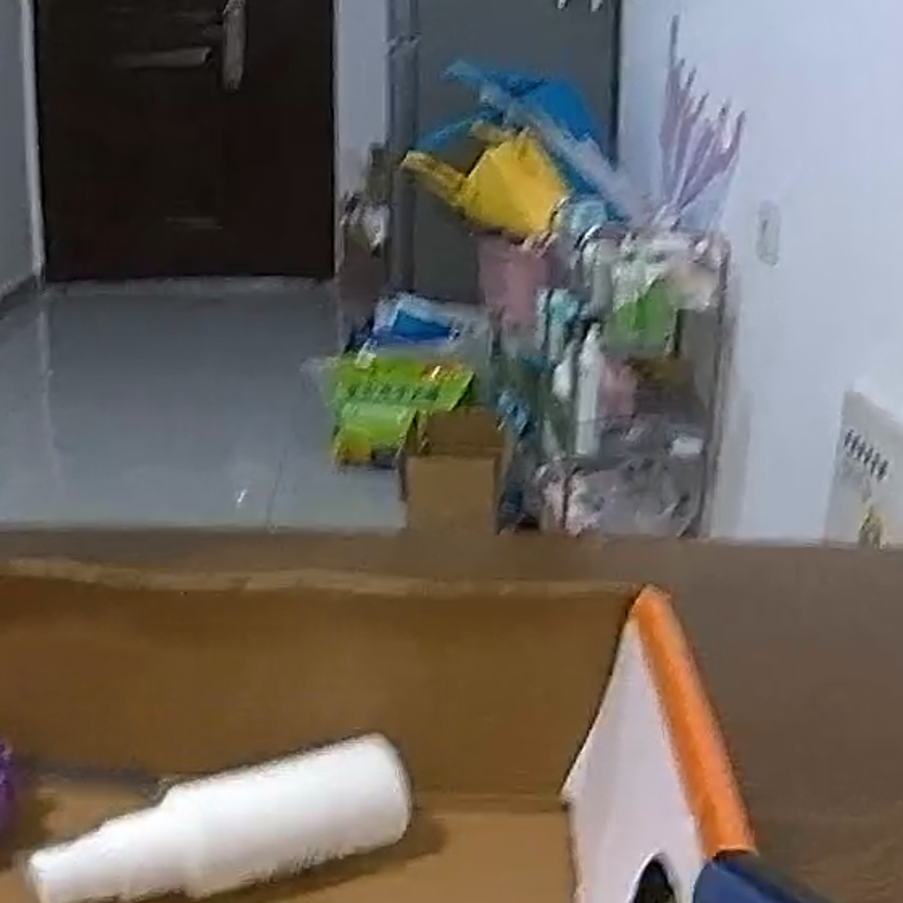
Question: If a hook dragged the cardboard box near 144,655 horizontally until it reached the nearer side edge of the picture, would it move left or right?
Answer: left

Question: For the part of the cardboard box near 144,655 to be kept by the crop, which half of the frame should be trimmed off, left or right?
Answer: right

